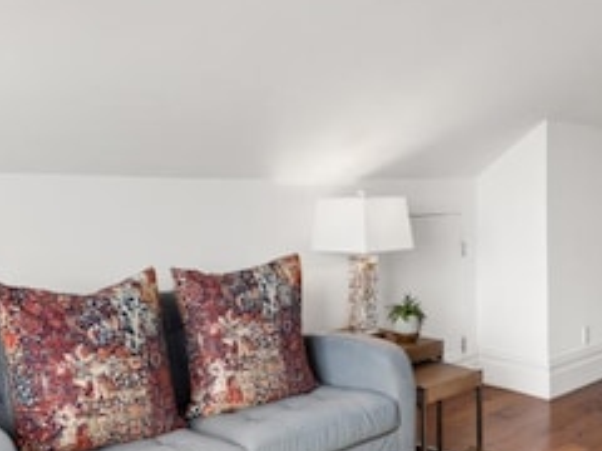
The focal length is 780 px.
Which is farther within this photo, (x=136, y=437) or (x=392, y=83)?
(x=392, y=83)

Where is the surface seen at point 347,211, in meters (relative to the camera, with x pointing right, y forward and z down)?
(0.22, 3.77, -0.06)

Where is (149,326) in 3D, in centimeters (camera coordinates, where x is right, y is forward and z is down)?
(-52, 259, 34)

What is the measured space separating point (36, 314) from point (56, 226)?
28.5 inches

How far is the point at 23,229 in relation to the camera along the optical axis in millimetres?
2921

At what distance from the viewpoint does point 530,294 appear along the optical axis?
478 cm

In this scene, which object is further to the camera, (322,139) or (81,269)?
(322,139)

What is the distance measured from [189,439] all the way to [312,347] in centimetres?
93

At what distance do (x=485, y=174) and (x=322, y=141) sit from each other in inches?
67.0

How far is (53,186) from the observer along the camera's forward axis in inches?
119

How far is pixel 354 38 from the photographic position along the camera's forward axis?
3.04 metres

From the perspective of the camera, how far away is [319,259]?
161 inches

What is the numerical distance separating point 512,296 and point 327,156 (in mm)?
1764

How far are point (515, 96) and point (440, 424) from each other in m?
1.75

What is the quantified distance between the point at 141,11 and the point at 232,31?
0.37 m

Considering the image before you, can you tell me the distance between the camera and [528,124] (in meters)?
4.62

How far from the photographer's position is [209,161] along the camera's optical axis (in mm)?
3436

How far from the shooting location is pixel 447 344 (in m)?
4.87

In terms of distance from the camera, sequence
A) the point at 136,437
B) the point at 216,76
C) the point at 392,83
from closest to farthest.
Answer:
1. the point at 136,437
2. the point at 216,76
3. the point at 392,83

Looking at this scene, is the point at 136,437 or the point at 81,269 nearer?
the point at 136,437

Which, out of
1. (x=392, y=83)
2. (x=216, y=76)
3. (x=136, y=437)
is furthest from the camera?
(x=392, y=83)

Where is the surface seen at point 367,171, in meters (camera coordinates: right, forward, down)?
(0.35, 4.21, -0.28)

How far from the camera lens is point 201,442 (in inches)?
95.2
